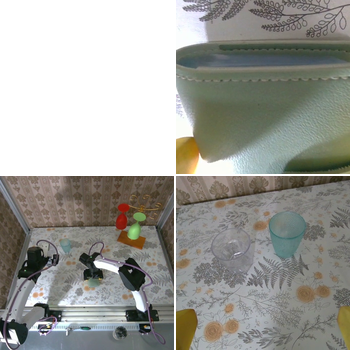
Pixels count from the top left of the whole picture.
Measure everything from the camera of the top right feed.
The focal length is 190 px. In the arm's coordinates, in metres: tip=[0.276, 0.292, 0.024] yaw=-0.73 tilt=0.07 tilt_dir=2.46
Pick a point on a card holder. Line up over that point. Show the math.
Card holder: pixel (279, 116)
Where the gripper would land: (277, 145)
Error right in the image ~ 0.002 m
Error up in the image ~ 0.028 m
Image right, in the arm's axes = (cos(yaw), sin(yaw)) = (cos(-0.73), sin(-0.73)) = (0.745, -0.667)
Image up, in the arm's axes = (-sin(yaw), cos(yaw)) = (0.667, 0.745)
Move = error right * image right + error up * image up = 0.002 * (0.745, -0.667) + 0.028 * (0.667, 0.745) = (0.020, 0.020) m
Goal = tip + move = (0.276, 0.292) + (0.020, 0.020) = (0.296, 0.312) m
Distance to move = sqrt(0.020**2 + 0.020**2) = 0.028 m
Lined up to begin with (within 0.02 m)? 0.028 >= 0.02, so no
